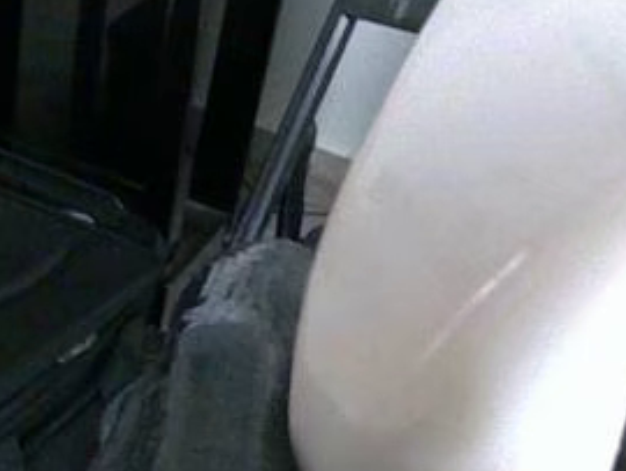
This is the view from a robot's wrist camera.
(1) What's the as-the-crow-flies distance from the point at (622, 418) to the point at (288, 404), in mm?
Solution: 22 mm.
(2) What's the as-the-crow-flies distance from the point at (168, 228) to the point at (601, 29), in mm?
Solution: 998 mm.
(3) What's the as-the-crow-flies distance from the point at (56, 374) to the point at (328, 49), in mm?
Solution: 363 mm.
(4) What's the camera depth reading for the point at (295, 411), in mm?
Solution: 65 mm.
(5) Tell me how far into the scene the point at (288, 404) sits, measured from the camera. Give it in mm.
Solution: 64 mm.
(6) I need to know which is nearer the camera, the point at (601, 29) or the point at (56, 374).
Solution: The point at (601, 29).
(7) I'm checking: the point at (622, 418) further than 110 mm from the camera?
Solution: No.
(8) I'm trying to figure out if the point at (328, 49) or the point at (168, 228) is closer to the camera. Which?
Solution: The point at (328, 49).
